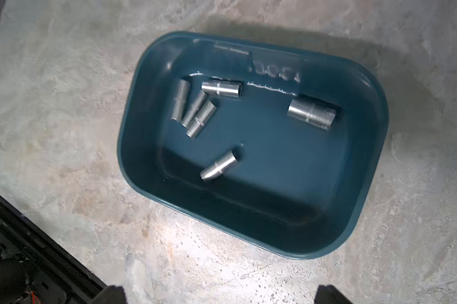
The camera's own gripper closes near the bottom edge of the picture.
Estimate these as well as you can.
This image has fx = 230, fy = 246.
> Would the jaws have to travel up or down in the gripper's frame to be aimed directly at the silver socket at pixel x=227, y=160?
It's down in the gripper's frame.
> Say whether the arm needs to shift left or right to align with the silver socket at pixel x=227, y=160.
I'm going with right.
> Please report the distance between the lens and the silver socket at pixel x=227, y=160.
Close to 264 mm.
